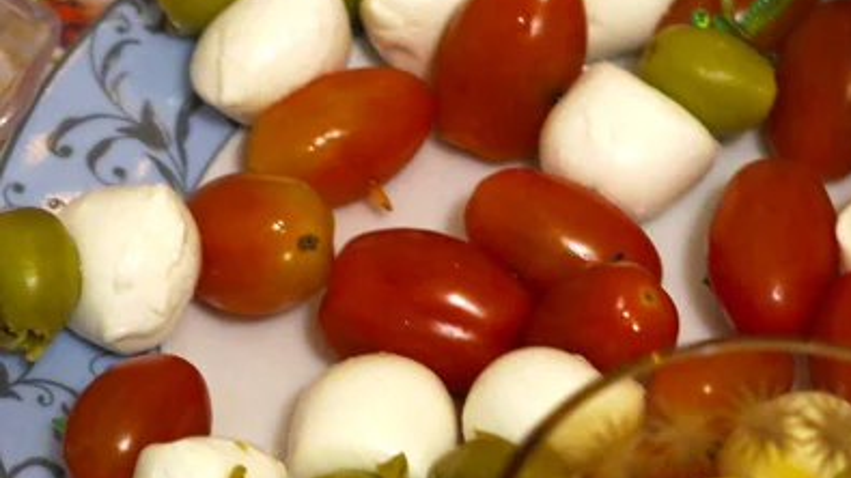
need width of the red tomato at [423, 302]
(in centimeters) 2.1
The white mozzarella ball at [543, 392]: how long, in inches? 1.1
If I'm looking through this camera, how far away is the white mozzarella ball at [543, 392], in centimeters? 36.5
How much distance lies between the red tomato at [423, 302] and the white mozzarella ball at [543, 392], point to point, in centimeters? 3.0
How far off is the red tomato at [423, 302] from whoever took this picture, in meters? 0.380
